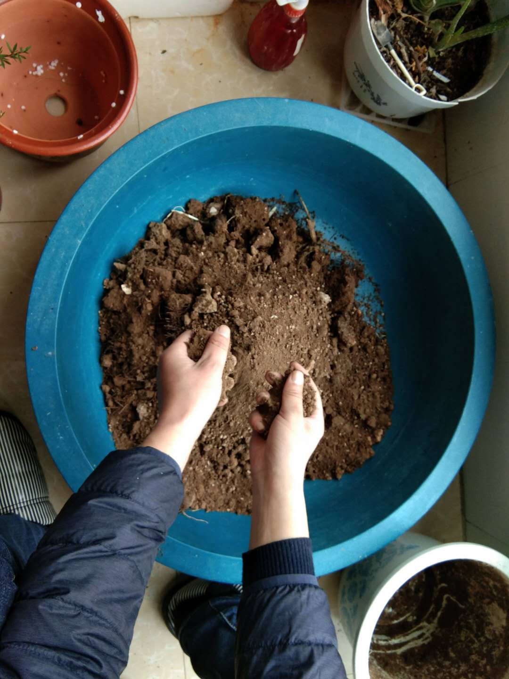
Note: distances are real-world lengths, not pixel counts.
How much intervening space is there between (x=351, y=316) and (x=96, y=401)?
563mm

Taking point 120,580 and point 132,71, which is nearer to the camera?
point 120,580

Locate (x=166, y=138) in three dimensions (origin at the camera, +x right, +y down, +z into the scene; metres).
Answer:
(-0.16, -0.37, 0.90)

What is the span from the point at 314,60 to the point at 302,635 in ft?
3.88

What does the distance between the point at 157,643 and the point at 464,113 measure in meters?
1.44

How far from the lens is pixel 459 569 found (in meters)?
1.03

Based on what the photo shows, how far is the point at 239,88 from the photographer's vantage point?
1153mm

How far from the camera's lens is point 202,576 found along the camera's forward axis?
0.89 meters

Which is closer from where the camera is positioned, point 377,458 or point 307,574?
point 307,574

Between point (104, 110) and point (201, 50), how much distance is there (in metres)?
0.30

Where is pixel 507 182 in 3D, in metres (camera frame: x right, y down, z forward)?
(0.53, -0.33, 1.01)

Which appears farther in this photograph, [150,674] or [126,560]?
[150,674]

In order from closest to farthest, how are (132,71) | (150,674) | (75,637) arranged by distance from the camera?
1. (75,637)
2. (132,71)
3. (150,674)

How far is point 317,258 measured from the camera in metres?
1.05

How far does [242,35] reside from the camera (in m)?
1.15

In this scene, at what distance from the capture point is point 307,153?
3.37ft

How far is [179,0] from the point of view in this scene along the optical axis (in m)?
1.06

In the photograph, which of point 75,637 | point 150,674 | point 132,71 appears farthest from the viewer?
point 150,674

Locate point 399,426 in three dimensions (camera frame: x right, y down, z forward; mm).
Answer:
(326, 196, 1097)

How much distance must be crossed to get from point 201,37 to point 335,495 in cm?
109

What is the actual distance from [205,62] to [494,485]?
117 centimetres

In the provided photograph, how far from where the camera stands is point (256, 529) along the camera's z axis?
739mm

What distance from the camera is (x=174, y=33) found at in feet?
3.74
